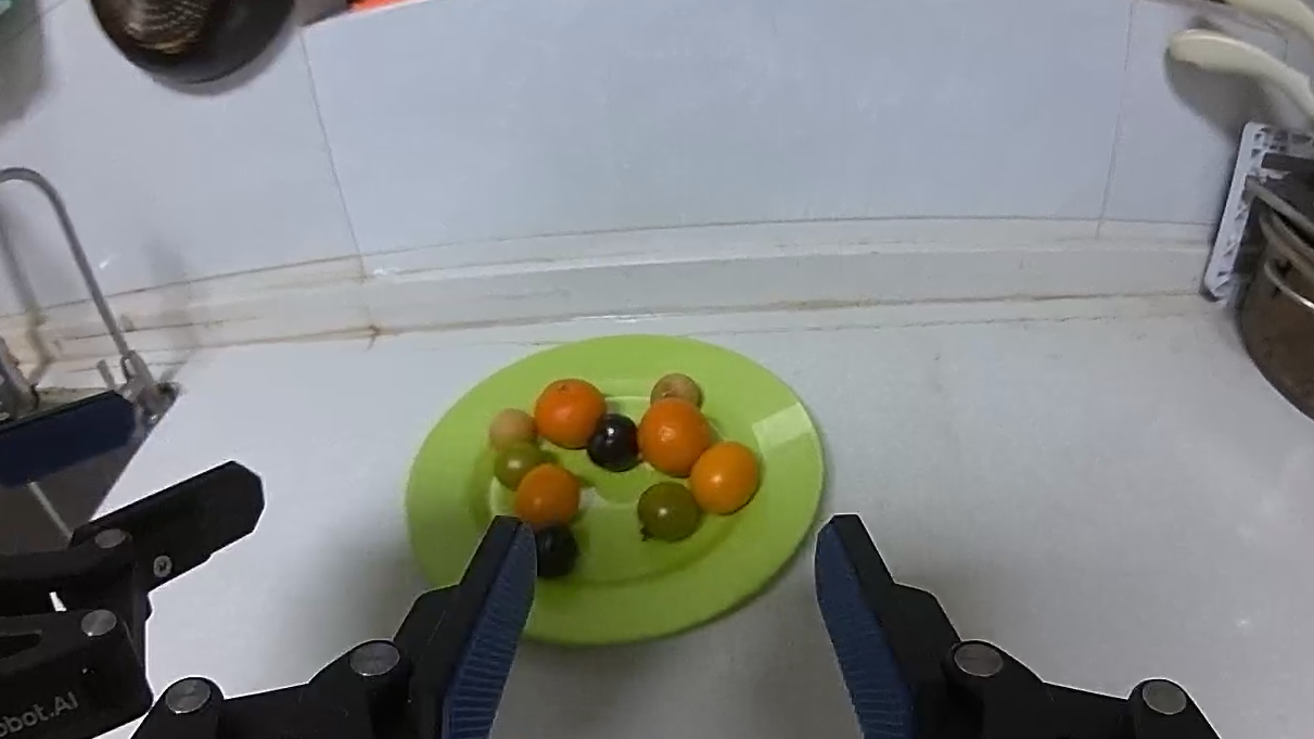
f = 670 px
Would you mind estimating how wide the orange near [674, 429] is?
I'd estimate 3.6 centimeters.
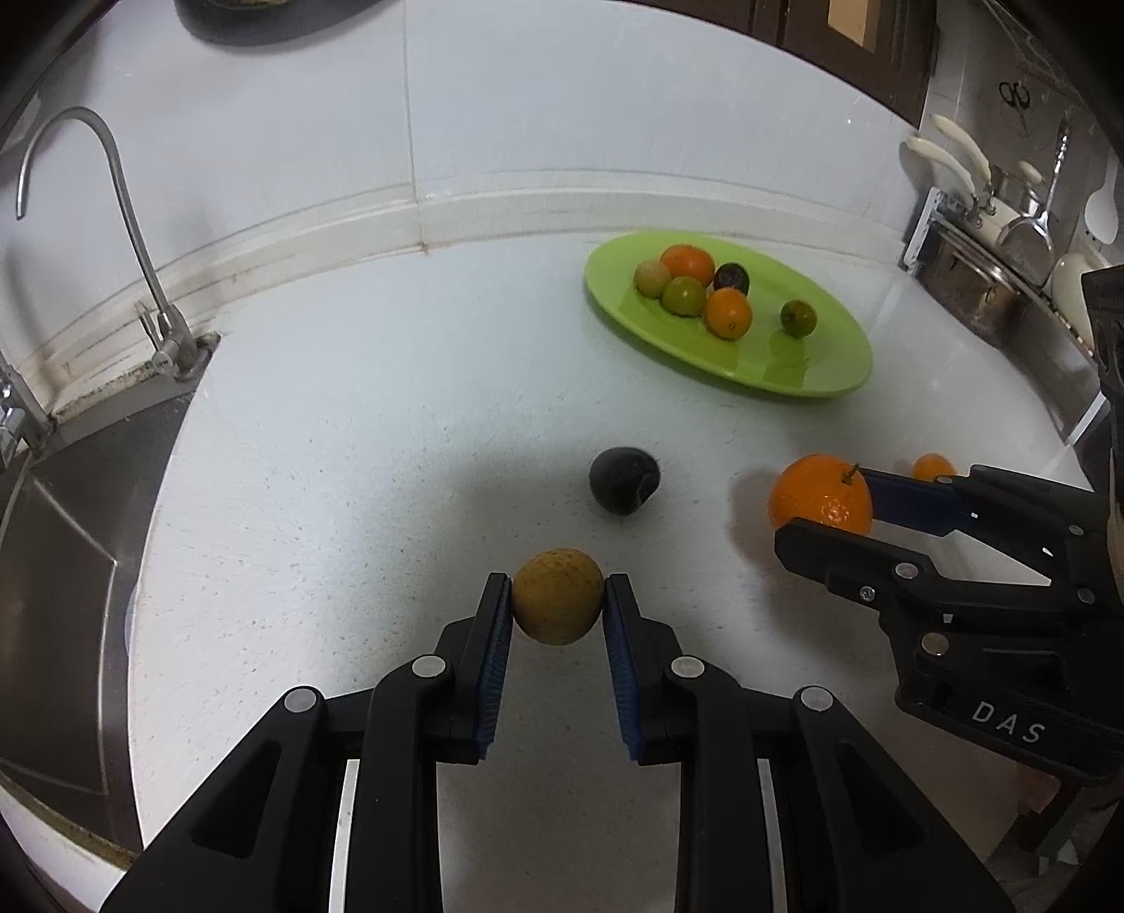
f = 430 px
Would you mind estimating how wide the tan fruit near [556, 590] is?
I'd estimate 2.3 centimeters.
